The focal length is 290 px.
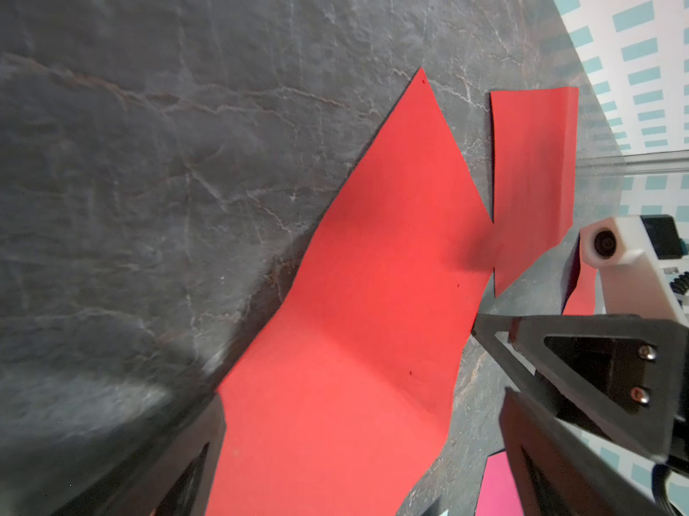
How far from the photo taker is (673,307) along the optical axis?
0.571 feet

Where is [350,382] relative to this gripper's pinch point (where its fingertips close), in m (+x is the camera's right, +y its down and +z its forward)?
(-0.001, 0.008, 0.044)

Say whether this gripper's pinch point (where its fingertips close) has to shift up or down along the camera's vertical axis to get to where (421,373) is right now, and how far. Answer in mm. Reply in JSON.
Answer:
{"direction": "down", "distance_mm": 19}

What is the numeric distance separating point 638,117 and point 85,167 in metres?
0.681

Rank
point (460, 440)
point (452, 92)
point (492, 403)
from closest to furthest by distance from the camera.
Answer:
point (452, 92) < point (460, 440) < point (492, 403)

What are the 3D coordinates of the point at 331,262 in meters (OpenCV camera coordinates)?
(-0.005, 0.001, 0.127)

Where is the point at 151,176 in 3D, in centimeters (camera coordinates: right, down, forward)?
(-5.5, -2.2, 8.5)

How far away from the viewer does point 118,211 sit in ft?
0.267

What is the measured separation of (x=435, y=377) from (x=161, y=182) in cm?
18.1

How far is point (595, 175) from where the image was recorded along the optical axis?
39.3 cm

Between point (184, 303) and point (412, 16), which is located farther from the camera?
point (412, 16)

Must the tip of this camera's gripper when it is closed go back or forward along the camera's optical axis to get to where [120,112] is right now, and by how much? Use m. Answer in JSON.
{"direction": "back", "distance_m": 0.018}

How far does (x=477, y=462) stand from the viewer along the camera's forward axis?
253 millimetres

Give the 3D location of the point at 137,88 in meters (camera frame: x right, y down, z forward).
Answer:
(-0.056, -0.043, 0.080)

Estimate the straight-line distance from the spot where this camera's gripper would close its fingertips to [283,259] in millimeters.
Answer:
58

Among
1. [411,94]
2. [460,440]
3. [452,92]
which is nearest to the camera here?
[411,94]

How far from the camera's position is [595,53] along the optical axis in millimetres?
335

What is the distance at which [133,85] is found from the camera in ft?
0.261

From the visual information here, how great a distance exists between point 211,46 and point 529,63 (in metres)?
0.248

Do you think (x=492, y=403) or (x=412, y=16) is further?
(x=492, y=403)

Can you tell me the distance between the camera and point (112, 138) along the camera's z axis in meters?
0.078

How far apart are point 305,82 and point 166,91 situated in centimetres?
4.7

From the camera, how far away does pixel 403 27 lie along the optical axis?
135 mm

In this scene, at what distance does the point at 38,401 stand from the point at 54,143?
6.1 centimetres

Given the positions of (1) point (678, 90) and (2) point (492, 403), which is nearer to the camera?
(2) point (492, 403)

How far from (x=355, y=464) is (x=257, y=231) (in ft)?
0.402

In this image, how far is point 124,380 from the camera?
3.45 inches
